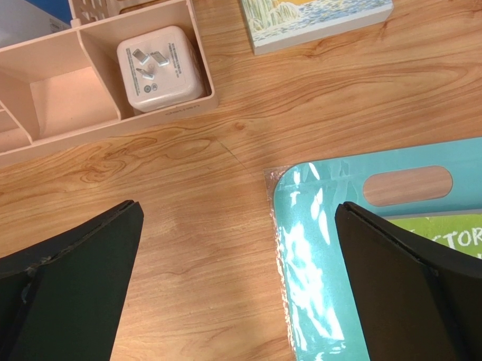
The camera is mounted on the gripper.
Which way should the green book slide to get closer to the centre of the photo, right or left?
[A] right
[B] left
B
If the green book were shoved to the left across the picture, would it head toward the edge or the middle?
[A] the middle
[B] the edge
A
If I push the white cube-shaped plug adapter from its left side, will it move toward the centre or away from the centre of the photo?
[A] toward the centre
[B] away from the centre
A
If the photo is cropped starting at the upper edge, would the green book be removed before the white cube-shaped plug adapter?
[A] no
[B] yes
A
